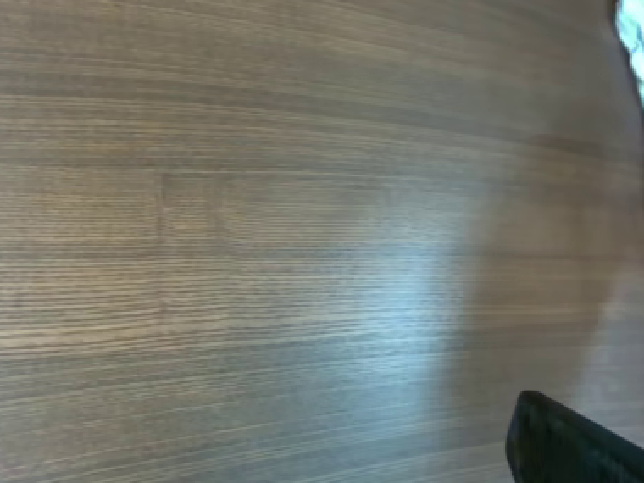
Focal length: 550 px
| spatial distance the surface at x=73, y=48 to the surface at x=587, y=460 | 31.9 cm |
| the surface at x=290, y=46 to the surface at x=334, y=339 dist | 20.4 cm |
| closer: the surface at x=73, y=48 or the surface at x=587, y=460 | the surface at x=587, y=460 |
